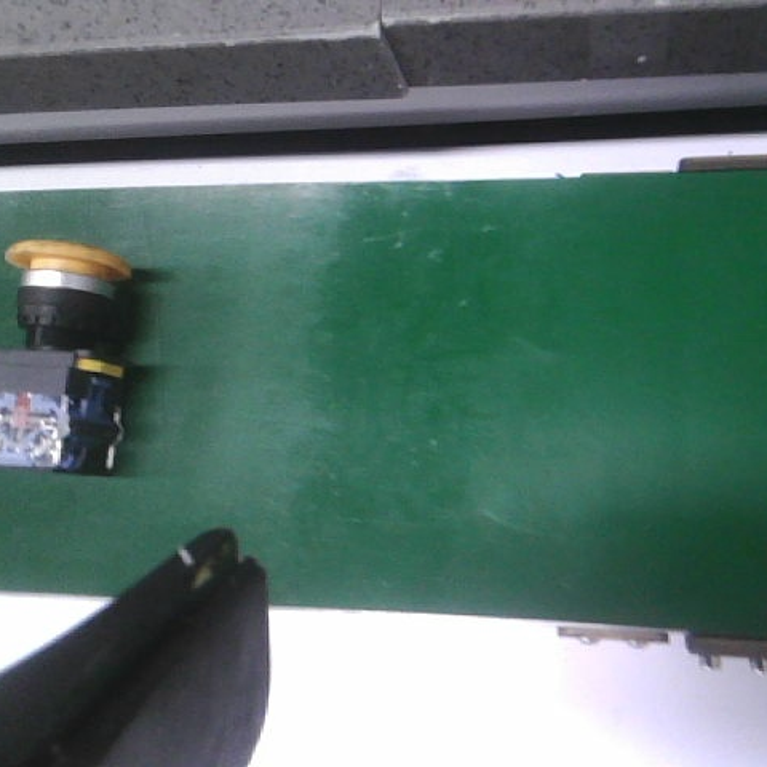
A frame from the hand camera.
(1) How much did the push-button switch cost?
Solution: I can't tell the switch's price from the photo.
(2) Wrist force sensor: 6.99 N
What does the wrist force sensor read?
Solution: 6.99 N
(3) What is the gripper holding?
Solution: The gripper isn't holding anything.
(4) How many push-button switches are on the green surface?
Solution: There is one push-button switch on the green surface.
(5) Tell the distance of the fingers tips to the button at (59, 360). No need to be exact. Say it as you would aloud.
Solution: Two hundred one millimetres.
